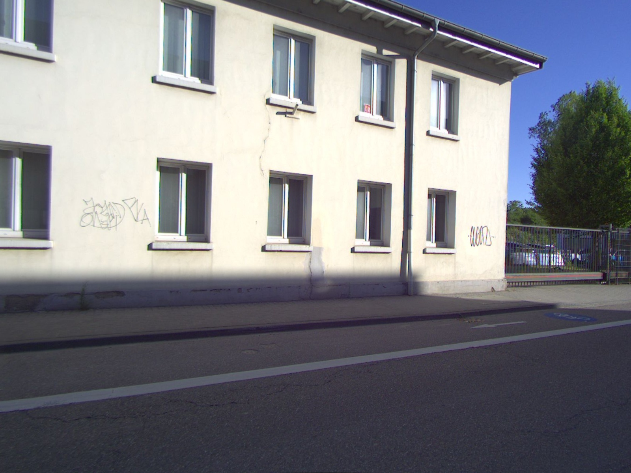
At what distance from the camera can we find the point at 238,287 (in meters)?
8.07

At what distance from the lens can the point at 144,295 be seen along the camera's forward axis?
7273 mm

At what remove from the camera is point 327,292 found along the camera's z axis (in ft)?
29.3

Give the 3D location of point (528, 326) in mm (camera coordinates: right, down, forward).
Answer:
(3985, 1626, 7105)

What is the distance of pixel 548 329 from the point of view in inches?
272

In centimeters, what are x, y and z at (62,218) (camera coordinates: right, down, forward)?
(-432, -30, 681)

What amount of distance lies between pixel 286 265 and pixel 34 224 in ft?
15.3

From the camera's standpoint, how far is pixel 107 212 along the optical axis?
23.2 feet

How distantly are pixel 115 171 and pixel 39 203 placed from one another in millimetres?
1433

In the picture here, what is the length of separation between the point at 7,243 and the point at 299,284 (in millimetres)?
5191

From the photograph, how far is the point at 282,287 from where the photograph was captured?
8.46 metres

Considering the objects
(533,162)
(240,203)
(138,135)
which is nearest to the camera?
(138,135)

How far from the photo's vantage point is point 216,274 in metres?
7.92

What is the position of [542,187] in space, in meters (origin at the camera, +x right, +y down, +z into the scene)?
(9.51, -1.99, 15.99)

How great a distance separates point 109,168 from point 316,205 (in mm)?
4143

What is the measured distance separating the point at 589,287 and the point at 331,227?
32.4 feet

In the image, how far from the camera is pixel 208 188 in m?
7.82

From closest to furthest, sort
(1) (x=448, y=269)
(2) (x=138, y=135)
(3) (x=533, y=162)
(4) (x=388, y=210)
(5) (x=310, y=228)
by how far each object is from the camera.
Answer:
1. (2) (x=138, y=135)
2. (5) (x=310, y=228)
3. (4) (x=388, y=210)
4. (1) (x=448, y=269)
5. (3) (x=533, y=162)

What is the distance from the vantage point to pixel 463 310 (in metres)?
8.46

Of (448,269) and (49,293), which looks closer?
(49,293)

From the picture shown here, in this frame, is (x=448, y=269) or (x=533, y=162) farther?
(x=533, y=162)

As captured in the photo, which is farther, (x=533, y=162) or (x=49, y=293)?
(x=533, y=162)

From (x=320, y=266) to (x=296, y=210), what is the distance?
139cm
